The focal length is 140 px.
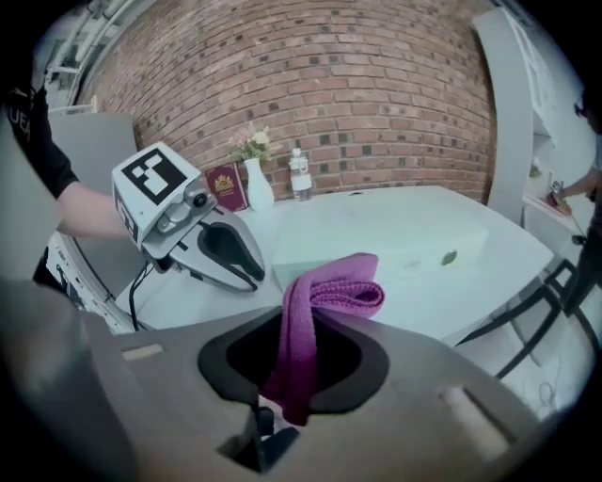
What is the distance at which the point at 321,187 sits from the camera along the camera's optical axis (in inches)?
24.63

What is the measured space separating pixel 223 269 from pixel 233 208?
1.876 feet

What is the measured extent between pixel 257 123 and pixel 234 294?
64.0 centimetres

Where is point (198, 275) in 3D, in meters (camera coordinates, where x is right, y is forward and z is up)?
(-0.111, 0.137, -0.044)

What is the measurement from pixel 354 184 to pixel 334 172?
10.9 centimetres

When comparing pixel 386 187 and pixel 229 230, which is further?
pixel 386 187

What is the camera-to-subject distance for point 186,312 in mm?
183

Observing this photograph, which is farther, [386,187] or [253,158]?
[386,187]

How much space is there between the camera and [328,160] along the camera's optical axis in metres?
0.563

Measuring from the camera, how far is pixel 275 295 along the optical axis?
0.640 ft

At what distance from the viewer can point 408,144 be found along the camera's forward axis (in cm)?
48.3

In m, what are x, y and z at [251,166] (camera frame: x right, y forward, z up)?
(-0.170, 0.486, 0.262)

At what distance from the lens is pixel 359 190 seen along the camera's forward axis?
1.965ft

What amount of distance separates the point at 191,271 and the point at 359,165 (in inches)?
26.82

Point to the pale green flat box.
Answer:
(395,234)

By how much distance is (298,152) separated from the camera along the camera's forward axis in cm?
50.8

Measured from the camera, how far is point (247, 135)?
0.409 metres
